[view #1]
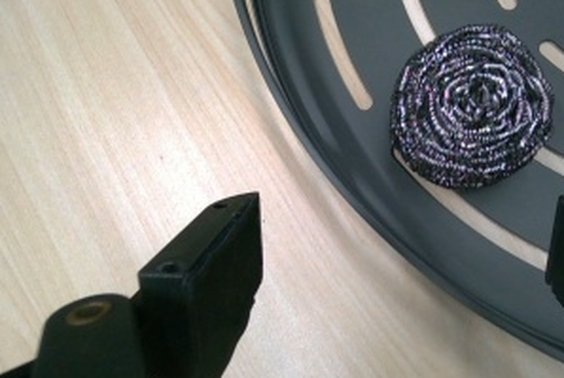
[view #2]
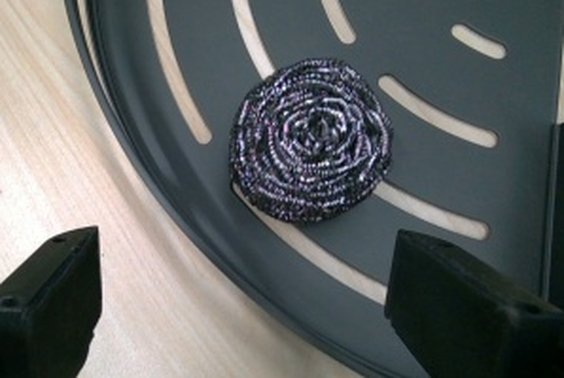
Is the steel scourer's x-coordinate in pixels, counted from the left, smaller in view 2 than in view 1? Yes.
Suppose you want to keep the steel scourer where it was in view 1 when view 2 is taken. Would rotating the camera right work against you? Yes.
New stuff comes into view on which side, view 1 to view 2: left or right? Right.
